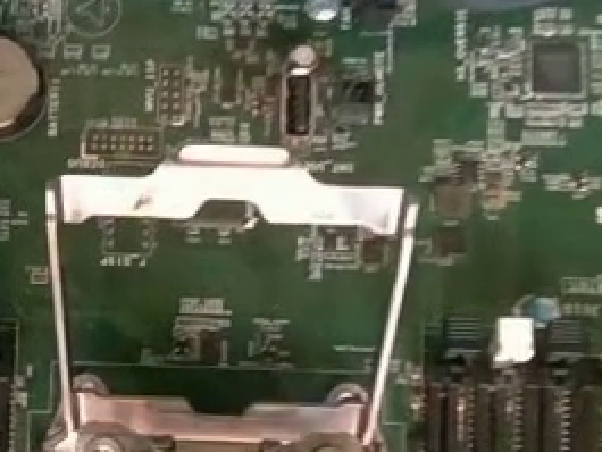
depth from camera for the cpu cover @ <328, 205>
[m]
0.151m, roughly.
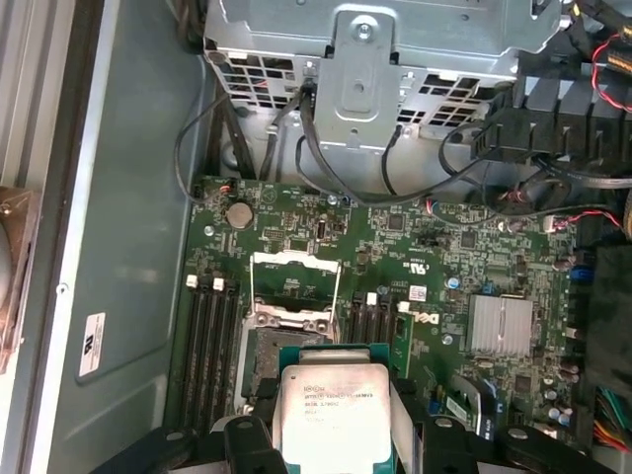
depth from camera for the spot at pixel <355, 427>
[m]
0.151m, roughly.
